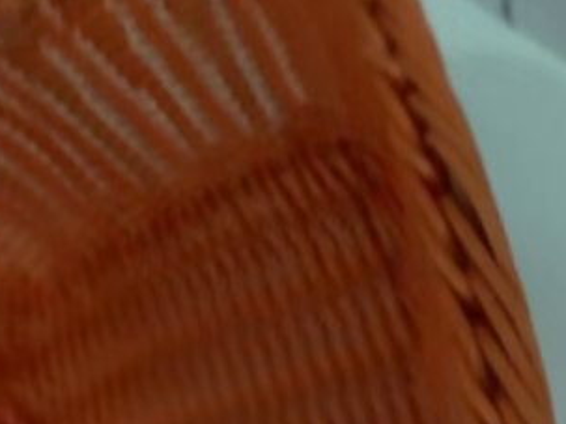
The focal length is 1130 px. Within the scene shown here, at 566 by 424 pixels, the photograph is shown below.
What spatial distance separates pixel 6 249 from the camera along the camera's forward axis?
0.394m

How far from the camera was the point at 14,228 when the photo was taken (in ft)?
1.293

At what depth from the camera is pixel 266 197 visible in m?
0.383

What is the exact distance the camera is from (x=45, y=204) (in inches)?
15.52

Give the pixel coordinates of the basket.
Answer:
[169,346]

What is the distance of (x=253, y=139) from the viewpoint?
0.388 metres

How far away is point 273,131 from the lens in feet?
1.267

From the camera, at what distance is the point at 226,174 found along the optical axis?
389mm
